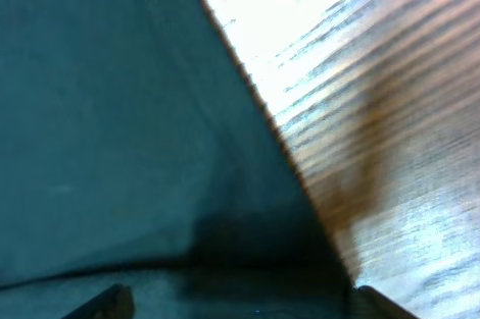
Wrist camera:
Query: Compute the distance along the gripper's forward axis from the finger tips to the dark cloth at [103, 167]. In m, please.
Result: 0.050
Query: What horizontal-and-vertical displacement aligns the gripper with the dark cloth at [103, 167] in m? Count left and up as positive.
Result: (+0.054, +0.022)
